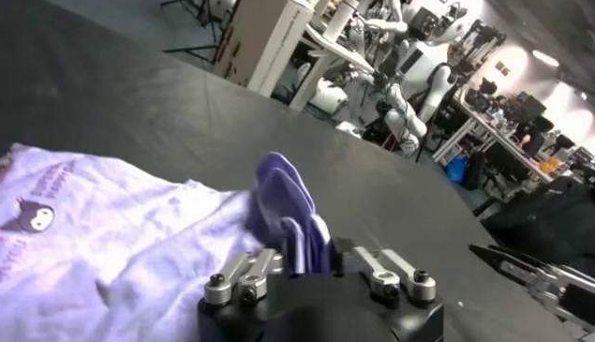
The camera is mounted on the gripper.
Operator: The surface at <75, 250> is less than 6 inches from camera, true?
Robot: no
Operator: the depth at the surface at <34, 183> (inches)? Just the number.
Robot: 8.8
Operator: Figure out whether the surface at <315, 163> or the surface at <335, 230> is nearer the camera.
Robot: surface at <335, 230>
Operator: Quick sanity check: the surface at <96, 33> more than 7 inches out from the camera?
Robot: yes
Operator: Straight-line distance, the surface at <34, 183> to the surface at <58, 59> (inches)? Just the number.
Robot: 7.8
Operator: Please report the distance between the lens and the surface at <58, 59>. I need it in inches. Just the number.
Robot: 13.6
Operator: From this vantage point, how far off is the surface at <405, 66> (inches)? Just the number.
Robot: 76.6
